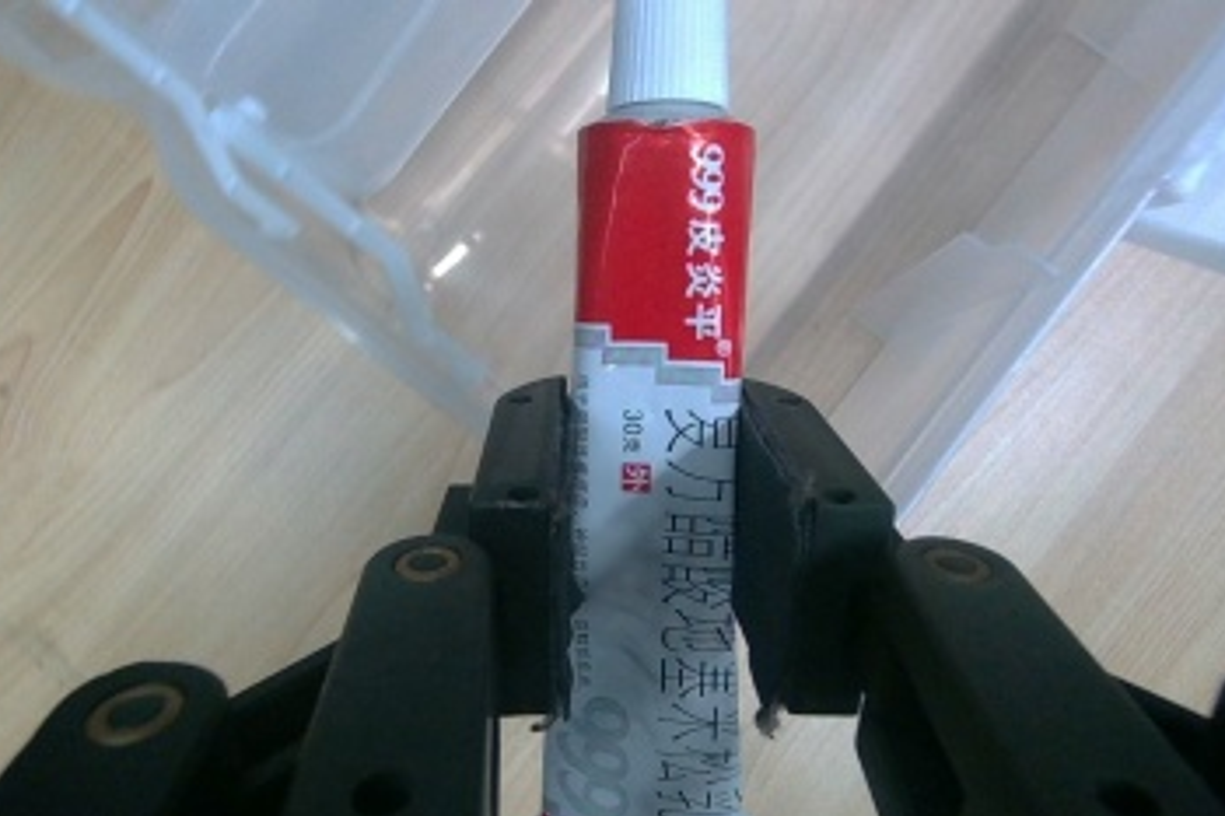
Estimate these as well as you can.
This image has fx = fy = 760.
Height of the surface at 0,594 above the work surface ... 0 mm.
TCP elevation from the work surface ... 145 mm.
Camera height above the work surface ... 259 mm.
